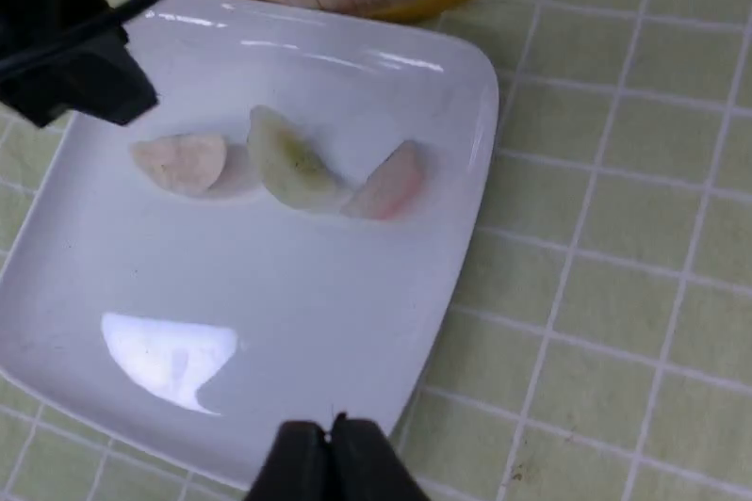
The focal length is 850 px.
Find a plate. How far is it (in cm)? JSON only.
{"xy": [203, 319], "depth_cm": 43.6}
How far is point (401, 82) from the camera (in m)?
0.432
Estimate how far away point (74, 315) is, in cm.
46.2
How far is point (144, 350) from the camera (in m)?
0.442
